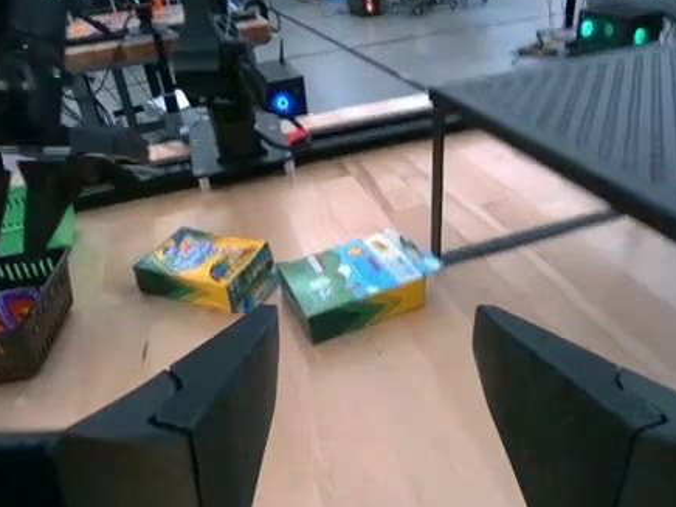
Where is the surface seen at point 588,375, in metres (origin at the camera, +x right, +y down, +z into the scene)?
(0.036, 0.018, 0.072)

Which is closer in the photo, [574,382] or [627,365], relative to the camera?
[574,382]

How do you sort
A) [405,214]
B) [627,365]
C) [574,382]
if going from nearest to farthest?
1. [574,382]
2. [627,365]
3. [405,214]

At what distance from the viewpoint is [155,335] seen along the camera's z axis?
39.5cm

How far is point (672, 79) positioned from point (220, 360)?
14.15 inches

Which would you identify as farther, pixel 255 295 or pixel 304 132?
pixel 304 132

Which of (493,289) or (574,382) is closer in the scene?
(574,382)

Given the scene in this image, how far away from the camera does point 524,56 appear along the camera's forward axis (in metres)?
3.771

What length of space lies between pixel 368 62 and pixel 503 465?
4.050 metres

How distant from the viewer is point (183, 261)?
0.433 meters

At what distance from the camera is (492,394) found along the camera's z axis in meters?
0.097

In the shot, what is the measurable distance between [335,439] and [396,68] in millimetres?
3805

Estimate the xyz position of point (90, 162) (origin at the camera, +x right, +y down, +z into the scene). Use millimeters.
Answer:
(-172, -64, 347)

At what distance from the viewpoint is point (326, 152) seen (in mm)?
646

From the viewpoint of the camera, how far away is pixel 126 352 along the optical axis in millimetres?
381

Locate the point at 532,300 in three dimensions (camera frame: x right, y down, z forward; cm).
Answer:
(15.0, 3.6, 38.9)

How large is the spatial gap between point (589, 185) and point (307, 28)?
544.4 cm

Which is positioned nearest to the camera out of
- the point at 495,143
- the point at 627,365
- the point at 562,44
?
the point at 627,365

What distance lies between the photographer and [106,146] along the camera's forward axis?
0.331 metres

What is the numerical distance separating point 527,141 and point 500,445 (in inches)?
6.71

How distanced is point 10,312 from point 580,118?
16.54 inches

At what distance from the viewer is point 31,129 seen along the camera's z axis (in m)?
0.332

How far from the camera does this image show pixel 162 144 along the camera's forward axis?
2.388ft
